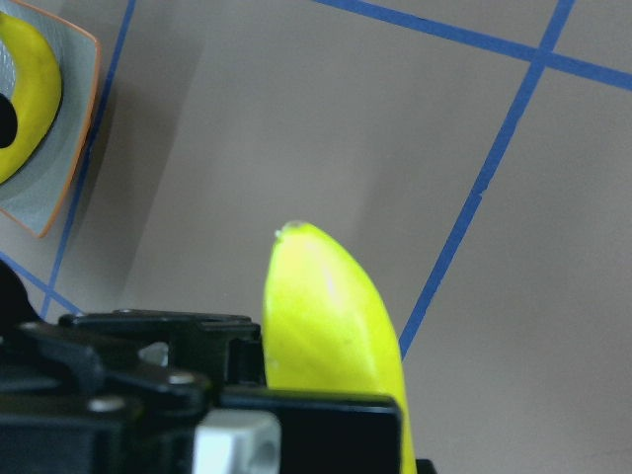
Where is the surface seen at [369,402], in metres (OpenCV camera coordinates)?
(0.010, 0.031, 0.086)

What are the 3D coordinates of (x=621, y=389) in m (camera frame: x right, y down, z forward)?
(0.209, 0.106, 0.311)

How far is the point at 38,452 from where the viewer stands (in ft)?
0.247

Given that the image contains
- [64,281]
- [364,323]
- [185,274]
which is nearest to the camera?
[364,323]

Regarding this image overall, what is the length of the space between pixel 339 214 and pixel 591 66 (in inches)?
8.28

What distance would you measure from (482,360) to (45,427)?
327mm

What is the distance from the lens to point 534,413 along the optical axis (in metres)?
0.333

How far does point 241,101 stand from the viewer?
1.393 ft

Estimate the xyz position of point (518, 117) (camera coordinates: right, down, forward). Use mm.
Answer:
(147, -86, 330)

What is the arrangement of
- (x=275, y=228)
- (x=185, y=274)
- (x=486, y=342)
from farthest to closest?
(x=185, y=274), (x=275, y=228), (x=486, y=342)

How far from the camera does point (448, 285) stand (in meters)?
0.355

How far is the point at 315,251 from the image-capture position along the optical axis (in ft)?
0.436

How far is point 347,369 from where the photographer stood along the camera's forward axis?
0.124m

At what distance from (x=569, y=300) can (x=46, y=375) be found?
0.327 meters

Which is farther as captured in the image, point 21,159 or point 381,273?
point 21,159

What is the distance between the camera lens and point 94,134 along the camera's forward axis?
0.502 meters

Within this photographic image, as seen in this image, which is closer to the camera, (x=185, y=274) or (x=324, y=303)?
(x=324, y=303)

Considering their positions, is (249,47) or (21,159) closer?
(249,47)

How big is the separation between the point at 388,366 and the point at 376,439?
43mm

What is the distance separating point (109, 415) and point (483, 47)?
0.350 m

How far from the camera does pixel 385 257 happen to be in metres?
0.374

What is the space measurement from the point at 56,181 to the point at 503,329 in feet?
1.421

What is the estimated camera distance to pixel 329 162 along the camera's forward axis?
39.1 centimetres
